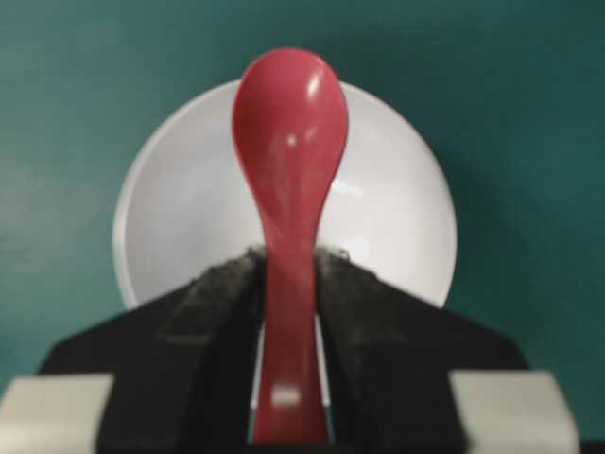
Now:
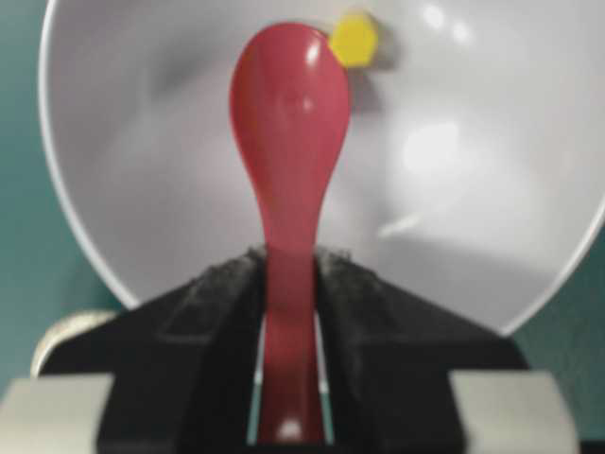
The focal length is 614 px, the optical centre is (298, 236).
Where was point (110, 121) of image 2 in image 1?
[157, 242]
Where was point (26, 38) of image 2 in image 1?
[103, 209]
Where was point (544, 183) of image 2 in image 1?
[423, 276]
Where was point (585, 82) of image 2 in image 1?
[437, 214]
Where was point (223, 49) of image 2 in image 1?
[229, 211]
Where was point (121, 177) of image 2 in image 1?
[160, 276]
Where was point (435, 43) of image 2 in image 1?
[360, 208]
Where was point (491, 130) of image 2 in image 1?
[395, 255]
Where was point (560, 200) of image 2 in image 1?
[430, 281]
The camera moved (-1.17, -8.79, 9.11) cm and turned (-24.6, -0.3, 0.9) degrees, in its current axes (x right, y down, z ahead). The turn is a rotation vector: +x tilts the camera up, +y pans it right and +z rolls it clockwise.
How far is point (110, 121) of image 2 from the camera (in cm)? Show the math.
Match in image 1: (157, 242)
Lens distortion: small
With the camera's turn undone = (157, 242) rotated by (24.6, 0.3, -0.9) degrees = (145, -35)
Parallax in y = -35 - 121 = -156 px
Pixels from centre = -35 - 236 = -271 px
Depth = (focal length * move down - pixels from centre * move ahead) / parallax = (614 * (-8.79) - (-271) * 9.11) / (-156) = (-5397.06 - (-2468.81)) / (-156) = -2928.25 / (-156) = 18.8 cm
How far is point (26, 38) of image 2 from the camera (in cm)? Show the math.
Match in image 1: (103, 209)
Lens distortion: small
With the camera's turn undone = (103, 209) rotated by (24.6, 0.3, -0.9) degrees = (81, -74)
Parallax in y = -74 - 38 = -112 px
Pixels from centre = -74 - 236 = -310 px
Depth = (focal length * move down - pixels from centre * move ahead) / parallax = (614 * (-8.79) - (-310) * 9.11) / (-112) = (-5397.06 - (-2824.1)) / (-112) = -2572.96 / (-112) = 23.0 cm
